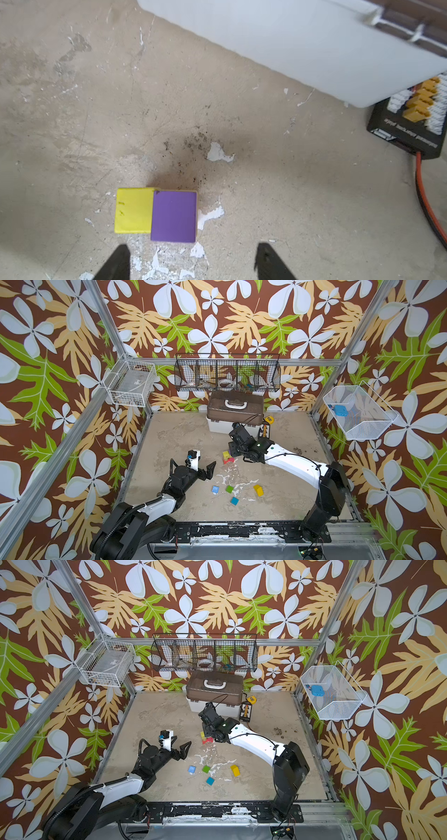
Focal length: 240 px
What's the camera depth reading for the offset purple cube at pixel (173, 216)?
About 6.1 inches.
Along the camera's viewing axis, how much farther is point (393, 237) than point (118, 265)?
About 7.8 inches.
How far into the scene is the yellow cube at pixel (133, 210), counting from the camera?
About 6.6 inches.
